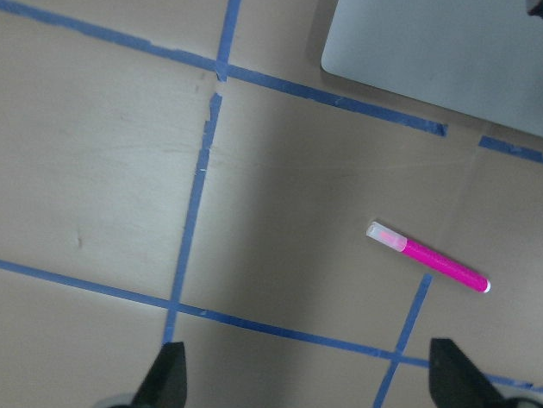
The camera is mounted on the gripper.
(1) distance camera pixel 3,29
Solution: It's 14.1 inches away.
(2) How far away from the viewer does pixel 40,122 sit?
Solution: Estimated at 15.0 inches.
(3) Which sits further from the lens, pixel 186,209 or pixel 405,11?
Solution: I think pixel 186,209.
(4) How much is the distance from pixel 405,11 to pixel 3,29?
Solution: roughly 14.2 inches
